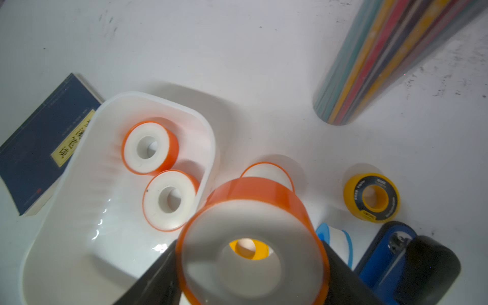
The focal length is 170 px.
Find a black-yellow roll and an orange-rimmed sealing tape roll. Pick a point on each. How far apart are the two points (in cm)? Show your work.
Black-yellow roll: at (380, 213), depth ≈ 19.8 cm
Orange-rimmed sealing tape roll: at (251, 208), depth ≈ 7.4 cm
Difference in the image plane ≈ 15.9 cm
Depth difference = 19.8 - 7.4 = 12.4 cm
Total distance = sqrt(difference in the image plane^2 + depth difference^2) = sqrt(15.9^2 + 12.4^2) = 20.2 cm
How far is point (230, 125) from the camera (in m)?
0.257
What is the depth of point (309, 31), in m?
0.276
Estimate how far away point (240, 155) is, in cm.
24.6
